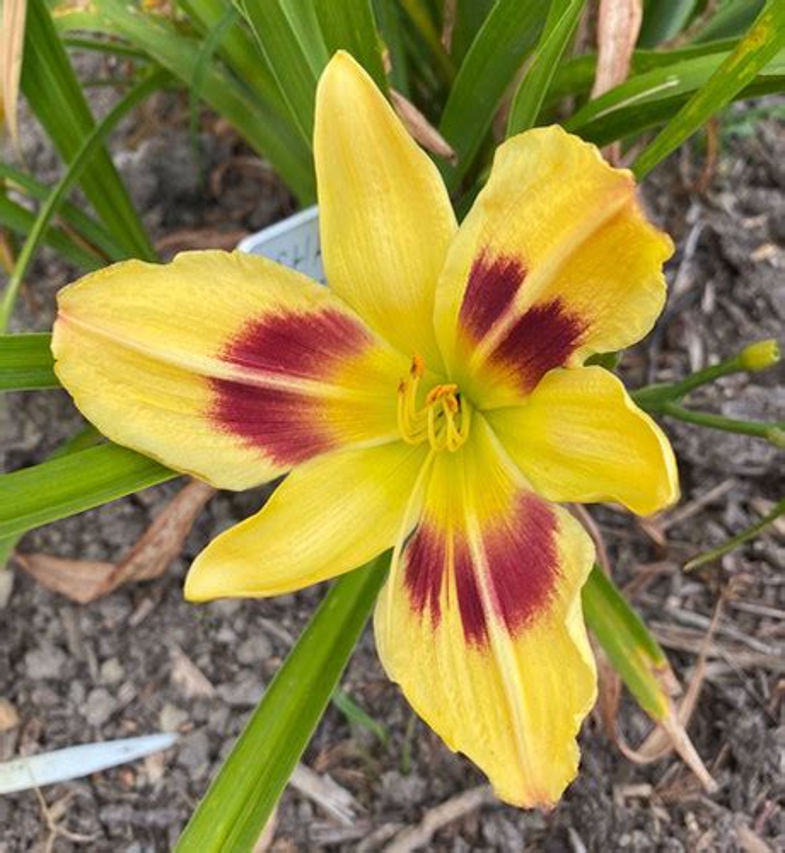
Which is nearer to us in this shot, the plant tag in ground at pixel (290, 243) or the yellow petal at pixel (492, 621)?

yellow petal

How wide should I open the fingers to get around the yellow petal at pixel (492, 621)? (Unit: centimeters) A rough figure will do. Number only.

4

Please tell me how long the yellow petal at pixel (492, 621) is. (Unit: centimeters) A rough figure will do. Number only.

8

